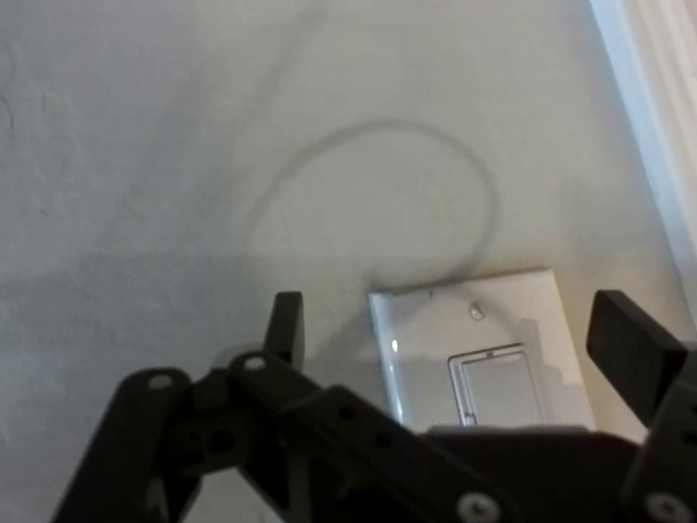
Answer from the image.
So which is further, the point at column 28, row 80 or the point at column 290, row 24?
Answer:
point at column 290, row 24
So which is further, the switch at column 417, row 349 or the point at column 390, row 79?
Answer:
point at column 390, row 79
So which is further, the point at column 515, row 305 or the point at column 592, row 118?
Answer:
point at column 592, row 118
